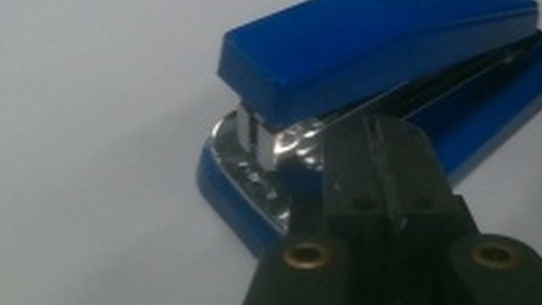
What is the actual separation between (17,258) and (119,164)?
0.039 m

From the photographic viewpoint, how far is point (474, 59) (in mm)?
179

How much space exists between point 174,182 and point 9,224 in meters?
0.047

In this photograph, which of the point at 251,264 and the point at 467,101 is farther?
the point at 467,101

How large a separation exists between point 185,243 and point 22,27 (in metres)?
0.119

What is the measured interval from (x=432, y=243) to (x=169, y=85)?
15.5 centimetres

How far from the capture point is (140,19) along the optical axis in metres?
0.227

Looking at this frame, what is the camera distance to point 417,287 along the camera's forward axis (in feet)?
0.204

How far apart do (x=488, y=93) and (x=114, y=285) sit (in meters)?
0.128

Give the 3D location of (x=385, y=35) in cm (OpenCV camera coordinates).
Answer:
(2.8, -2.9, 13.6)

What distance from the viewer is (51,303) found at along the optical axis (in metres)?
0.152

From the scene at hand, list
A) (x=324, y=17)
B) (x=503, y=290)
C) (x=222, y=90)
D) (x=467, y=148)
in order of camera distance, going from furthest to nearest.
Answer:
(x=222, y=90), (x=467, y=148), (x=324, y=17), (x=503, y=290)

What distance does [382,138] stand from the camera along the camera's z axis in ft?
0.265

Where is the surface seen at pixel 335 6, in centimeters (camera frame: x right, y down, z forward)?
(1.6, -3.6, 14.1)

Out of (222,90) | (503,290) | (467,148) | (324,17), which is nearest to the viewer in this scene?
(503,290)

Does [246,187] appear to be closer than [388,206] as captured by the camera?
No

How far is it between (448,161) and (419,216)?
0.114 m

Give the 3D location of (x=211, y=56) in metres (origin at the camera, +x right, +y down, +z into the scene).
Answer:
(-0.021, -0.036, 0.214)

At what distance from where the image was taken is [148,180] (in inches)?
6.96

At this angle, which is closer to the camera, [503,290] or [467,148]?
[503,290]

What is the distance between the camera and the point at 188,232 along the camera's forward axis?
165mm

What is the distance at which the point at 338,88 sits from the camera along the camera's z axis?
0.432 ft

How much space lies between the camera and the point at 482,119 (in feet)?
0.585
